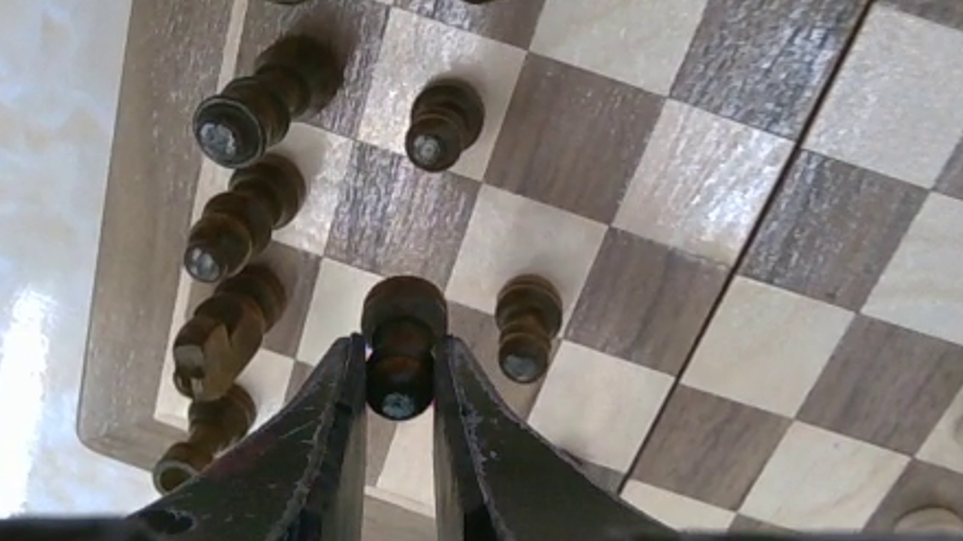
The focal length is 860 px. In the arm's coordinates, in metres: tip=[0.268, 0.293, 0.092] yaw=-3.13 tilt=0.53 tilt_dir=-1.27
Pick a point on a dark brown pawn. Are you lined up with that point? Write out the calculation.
Dark brown pawn: pixel (403, 340)
Going straight down, the gripper lands at: (402, 353)
Offset right in the image ~ 0.001 m
Offset up in the image ~ 0.004 m
Image right, in the arm's axes = (cos(yaw), sin(yaw)) = (cos(-3.13), sin(-3.13)) = (-1.000, -0.012)
Image up, in the arm's axes = (-sin(yaw), cos(yaw)) = (0.012, -1.000)
Move = offset right * image right + offset up * image up = 0.001 * (-1.000, -0.012) + 0.004 * (0.012, -1.000) = (-0.001, -0.004) m
New position = tip + move = (0.268, 0.293) + (-0.001, -0.004) = (0.267, 0.289) m
Distance to move = sqrt((-0.001)**2 + (-0.004)**2) = 0.004 m
Lined up (within 0.02 m)? 0.004 < 0.02, so yes
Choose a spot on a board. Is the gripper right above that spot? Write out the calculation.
Board: pixel (753, 33)
Going straight down, the gripper lands at: (402, 353)
Offset right in the image ~ 0.062 m
Offset up in the image ~ 0.049 m
Image right, in the arm's axes = (cos(yaw), sin(yaw)) = (cos(-3.13), sin(-3.13)) = (-1.000, -0.012)
Image up, in the arm's axes = (-sin(yaw), cos(yaw)) = (0.012, -1.000)
Move = offset right * image right + offset up * image up = 0.062 * (-1.000, -0.012) + 0.049 * (0.012, -1.000) = (-0.061, -0.050) m
New position = tip + move = (0.268, 0.293) + (-0.061, -0.050) = (0.207, 0.243) m
Distance to move = sqrt((-0.061)**2 + (-0.050)**2) = 0.079 m
Lined up (within 0.02 m)? 0.079 >= 0.02, so no
